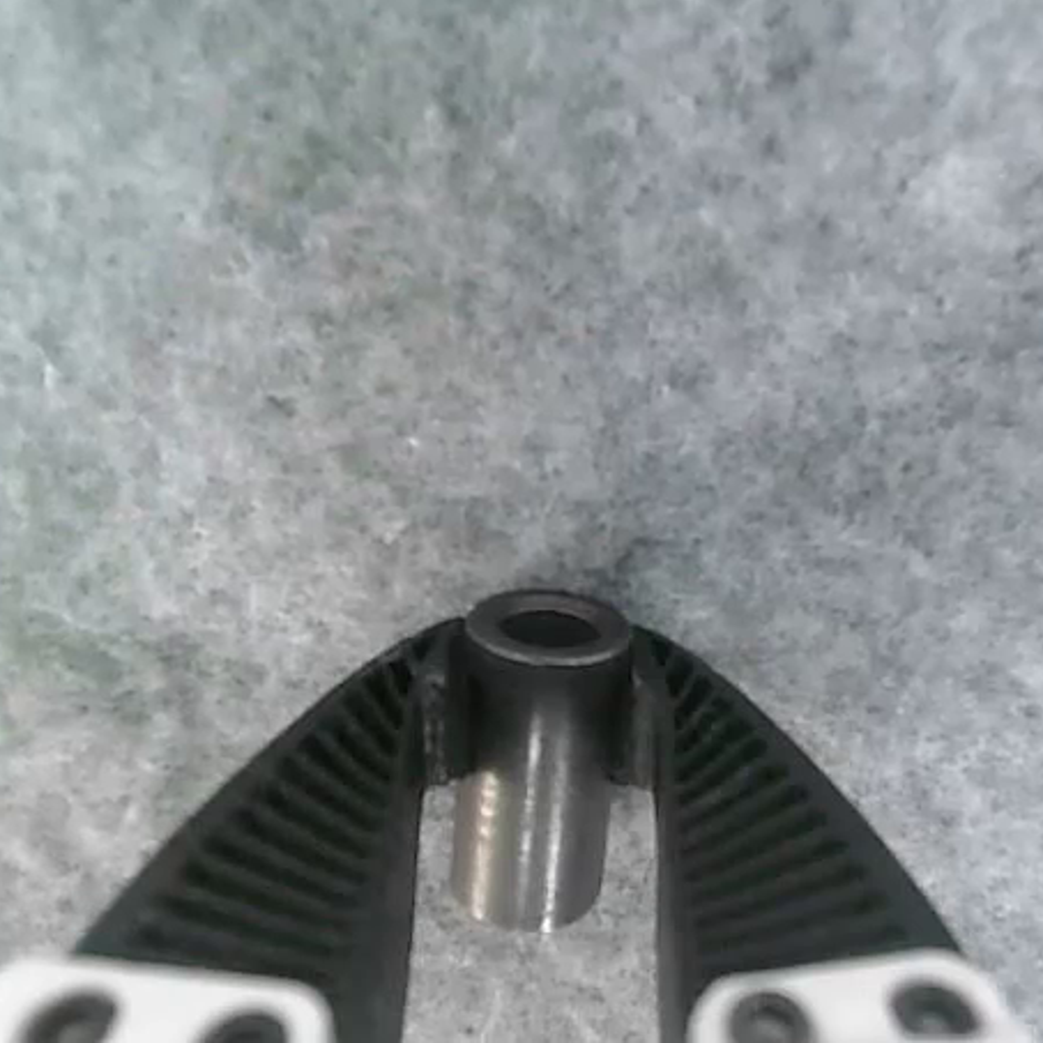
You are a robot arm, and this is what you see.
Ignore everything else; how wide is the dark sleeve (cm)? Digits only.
1.6
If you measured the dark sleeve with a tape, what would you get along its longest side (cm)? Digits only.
3.8
